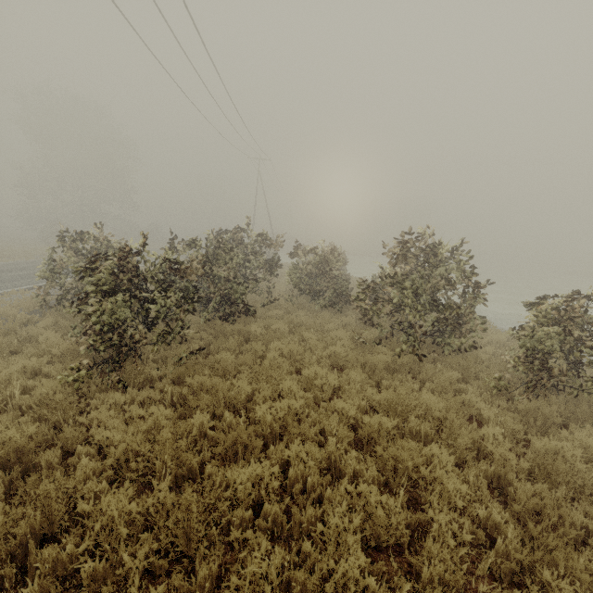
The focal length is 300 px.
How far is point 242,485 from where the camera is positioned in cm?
359

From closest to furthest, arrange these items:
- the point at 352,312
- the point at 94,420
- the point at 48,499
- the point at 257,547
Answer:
the point at 257,547, the point at 48,499, the point at 94,420, the point at 352,312

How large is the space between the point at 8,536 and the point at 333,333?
7734 mm

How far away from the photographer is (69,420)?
5.12 m

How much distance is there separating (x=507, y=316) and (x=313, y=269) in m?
12.4

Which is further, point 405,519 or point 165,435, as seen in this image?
point 165,435

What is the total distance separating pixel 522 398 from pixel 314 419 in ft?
15.7

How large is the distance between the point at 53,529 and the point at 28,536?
1.59 feet

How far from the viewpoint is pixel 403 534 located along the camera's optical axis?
3.53 meters

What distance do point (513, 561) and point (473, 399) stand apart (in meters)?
3.52

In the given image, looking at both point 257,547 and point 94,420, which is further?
point 94,420

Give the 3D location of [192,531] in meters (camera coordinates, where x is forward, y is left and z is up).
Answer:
(3.23, 1.13, -2.56)

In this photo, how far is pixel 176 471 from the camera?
4.12m

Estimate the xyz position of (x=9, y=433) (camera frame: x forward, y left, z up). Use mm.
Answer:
(4016, 3884, -1851)

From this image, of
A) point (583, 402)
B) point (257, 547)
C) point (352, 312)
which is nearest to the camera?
point (257, 547)

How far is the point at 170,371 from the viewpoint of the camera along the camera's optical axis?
6.67 metres

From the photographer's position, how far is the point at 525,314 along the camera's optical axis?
18031 mm

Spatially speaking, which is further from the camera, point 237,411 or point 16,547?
point 237,411

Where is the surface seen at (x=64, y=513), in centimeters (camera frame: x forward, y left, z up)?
(364, 285, -267)

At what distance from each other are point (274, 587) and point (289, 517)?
3.15 ft

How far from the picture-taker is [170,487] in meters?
4.11
